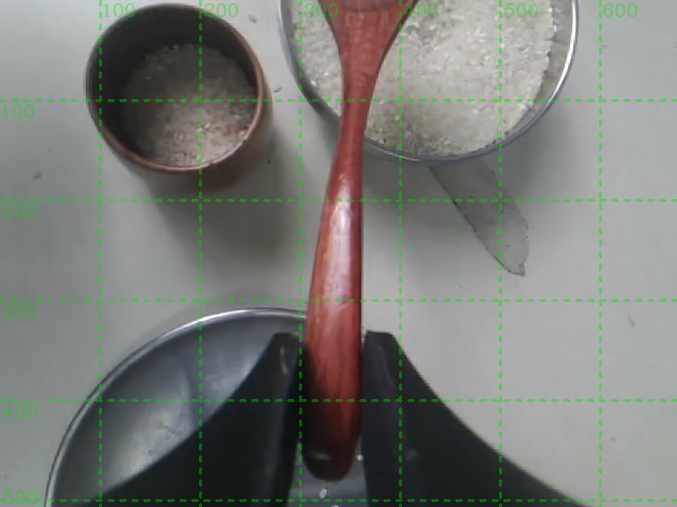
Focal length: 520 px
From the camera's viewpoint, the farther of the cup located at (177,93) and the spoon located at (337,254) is the cup.
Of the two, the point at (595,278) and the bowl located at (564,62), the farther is the point at (595,278).
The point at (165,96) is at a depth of 23 centimeters.
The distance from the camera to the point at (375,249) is 29 centimeters.
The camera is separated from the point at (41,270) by 26 centimeters.
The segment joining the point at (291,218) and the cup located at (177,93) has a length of 9 centimeters.
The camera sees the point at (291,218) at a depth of 28 centimeters.
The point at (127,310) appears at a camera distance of 27 centimeters.
